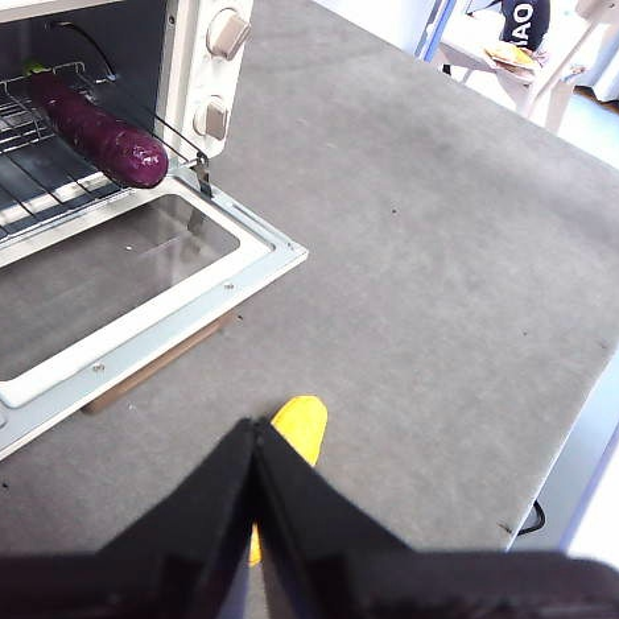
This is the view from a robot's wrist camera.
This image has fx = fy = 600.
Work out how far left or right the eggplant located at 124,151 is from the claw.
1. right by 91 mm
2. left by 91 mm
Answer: 2
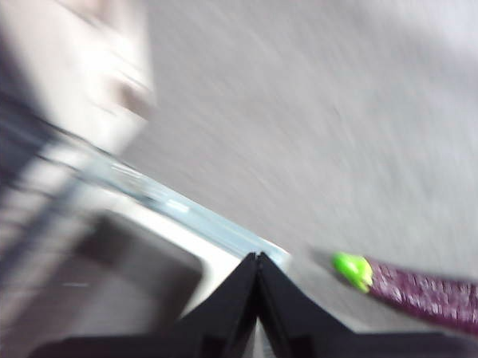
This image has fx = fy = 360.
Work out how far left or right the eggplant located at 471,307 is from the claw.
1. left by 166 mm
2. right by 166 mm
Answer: 2
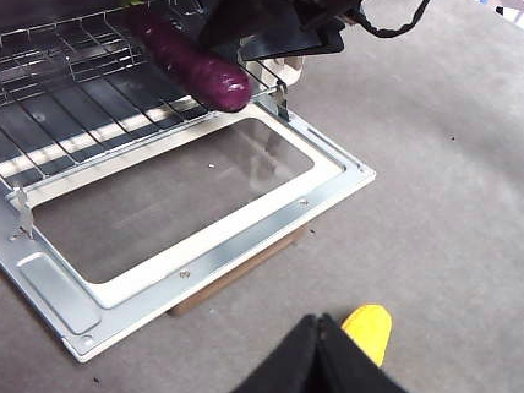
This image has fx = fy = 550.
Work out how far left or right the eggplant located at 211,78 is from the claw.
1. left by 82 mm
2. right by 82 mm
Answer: 1
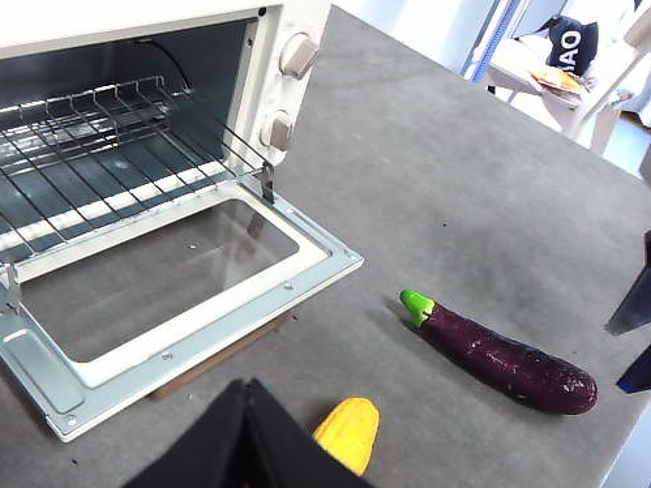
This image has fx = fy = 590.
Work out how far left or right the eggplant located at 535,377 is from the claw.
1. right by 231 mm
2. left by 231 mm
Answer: 1
